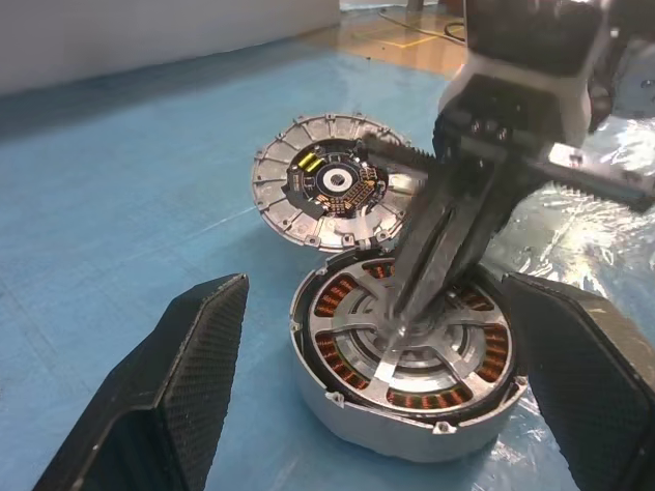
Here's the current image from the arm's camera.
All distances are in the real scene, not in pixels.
I want to know how far point (482, 270) is from point (577, 175).
Answer: 2.1 in
How far is point (432, 205) to point (474, 136)?
Answer: 1.1 in
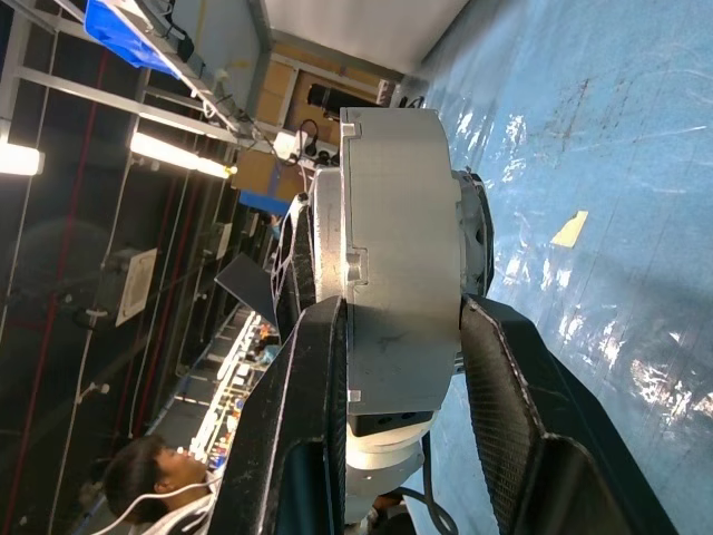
I want to know how far point (645, 32) is from point (662, 239).
Answer: 5.9 in
How far is point (666, 242) to point (470, 259)?
Answer: 5.8 in
